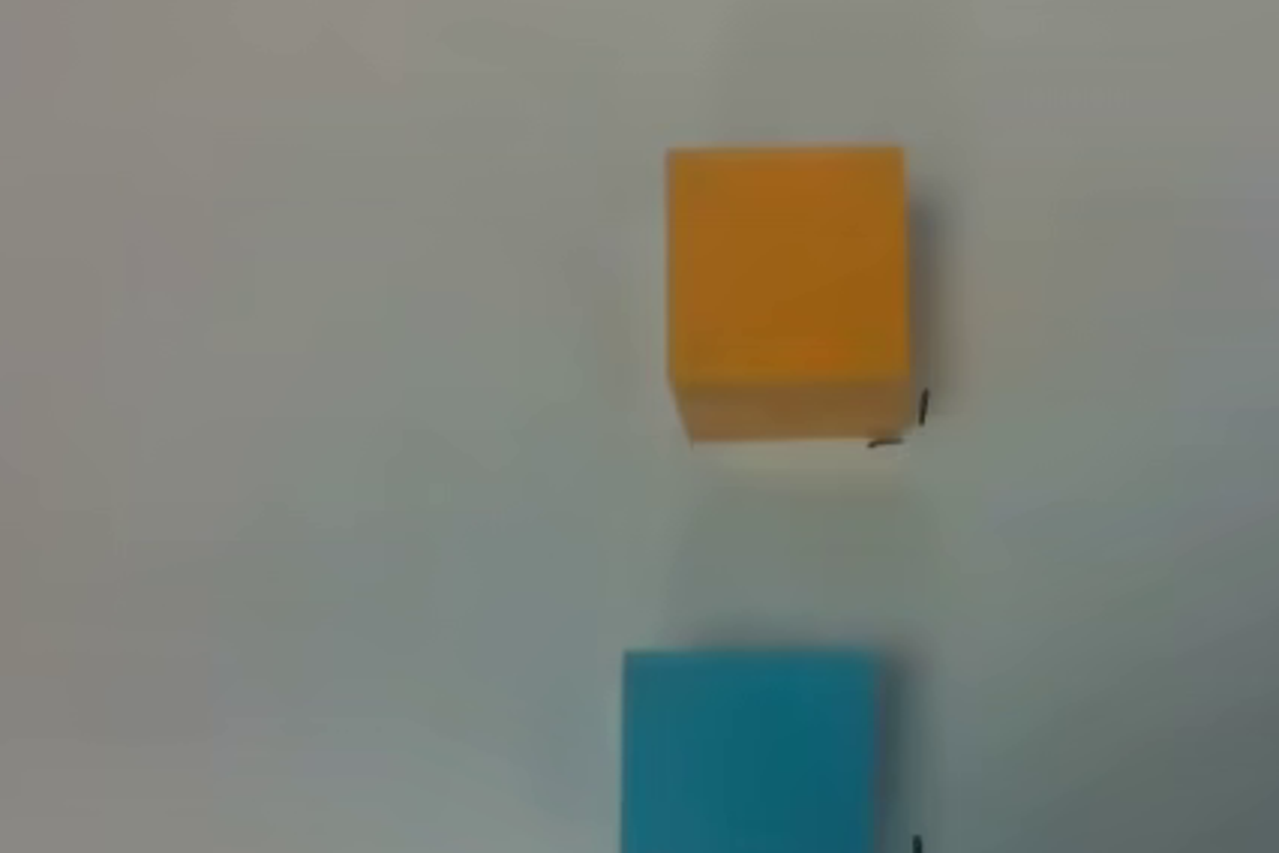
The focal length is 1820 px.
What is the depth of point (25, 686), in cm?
33.7
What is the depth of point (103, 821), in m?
0.333
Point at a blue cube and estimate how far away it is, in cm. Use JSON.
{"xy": [746, 746], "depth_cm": 29.3}
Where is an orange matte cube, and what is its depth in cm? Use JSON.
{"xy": [785, 235], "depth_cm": 30.5}
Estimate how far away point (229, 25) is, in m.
0.357
